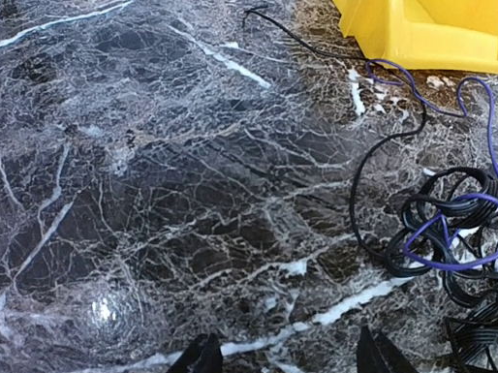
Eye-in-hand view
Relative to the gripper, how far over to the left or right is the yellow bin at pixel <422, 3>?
right: 12.9 cm
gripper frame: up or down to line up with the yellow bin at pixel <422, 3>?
up
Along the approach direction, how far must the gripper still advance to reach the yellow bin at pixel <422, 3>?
around 24.7 cm
